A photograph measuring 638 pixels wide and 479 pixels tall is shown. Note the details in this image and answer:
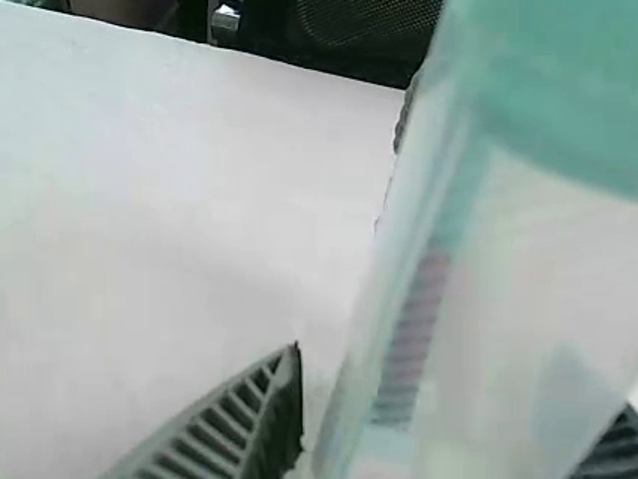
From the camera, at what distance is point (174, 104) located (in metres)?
0.40

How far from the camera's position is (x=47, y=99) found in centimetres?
38.2

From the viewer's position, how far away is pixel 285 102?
0.42m

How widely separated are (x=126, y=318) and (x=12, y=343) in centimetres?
4.3

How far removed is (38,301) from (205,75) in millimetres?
200

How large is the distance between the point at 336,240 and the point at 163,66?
0.18 meters

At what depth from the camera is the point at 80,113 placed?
1.245 feet

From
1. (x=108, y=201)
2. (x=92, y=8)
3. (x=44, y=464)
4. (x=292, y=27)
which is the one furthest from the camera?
(x=92, y=8)

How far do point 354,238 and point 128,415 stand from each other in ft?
0.46

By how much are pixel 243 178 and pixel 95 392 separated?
0.14m

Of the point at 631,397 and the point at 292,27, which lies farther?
the point at 292,27

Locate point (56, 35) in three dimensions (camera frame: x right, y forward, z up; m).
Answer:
(-0.165, 0.430, 0.129)

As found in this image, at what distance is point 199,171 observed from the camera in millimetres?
361

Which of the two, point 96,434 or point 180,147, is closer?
point 96,434

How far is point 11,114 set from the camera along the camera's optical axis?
0.37 m

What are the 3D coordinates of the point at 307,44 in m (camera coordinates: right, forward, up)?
(-0.011, 0.673, 0.196)

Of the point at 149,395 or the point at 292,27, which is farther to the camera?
the point at 292,27

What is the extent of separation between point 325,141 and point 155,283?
0.483 feet

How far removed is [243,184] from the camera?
0.36 meters

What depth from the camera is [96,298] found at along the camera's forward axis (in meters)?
0.29

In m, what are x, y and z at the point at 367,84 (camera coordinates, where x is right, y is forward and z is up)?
(0.033, 0.452, 0.105)

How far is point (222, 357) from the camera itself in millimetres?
277

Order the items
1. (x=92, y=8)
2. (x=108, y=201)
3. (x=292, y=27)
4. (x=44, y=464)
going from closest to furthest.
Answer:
1. (x=44, y=464)
2. (x=108, y=201)
3. (x=292, y=27)
4. (x=92, y=8)
